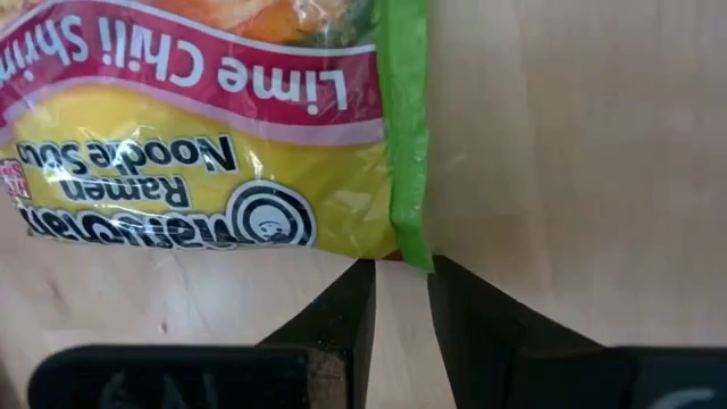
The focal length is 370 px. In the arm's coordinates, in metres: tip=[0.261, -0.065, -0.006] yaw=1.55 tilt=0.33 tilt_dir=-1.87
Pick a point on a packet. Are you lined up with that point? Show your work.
Packet: pixel (200, 111)
Spot straight below the gripper: (402, 265)
Offset right in the image ≈ -0.043 m
Offset up in the image ≈ 0.045 m
Image right, in the arm's axes = (cos(yaw), sin(yaw)) = (cos(1.55), sin(1.55)) = (0.021, 1.000)
Image up, in the arm's axes = (-sin(yaw), cos(yaw)) = (-1.000, 0.021)
Move = offset right × image right + offset up × image up = -0.043 × (0.021, 1.000) + 0.045 × (-1.000, 0.021) = (-0.046, -0.042) m
Target = tip + move = (0.261, -0.065) + (-0.046, -0.042) = (0.215, -0.107) m
Length of the move = √((-0.046)² + (-0.042)²) = 0.062 m
Lined up (within 0.02 m)? 0.062 ≥ 0.02, so no
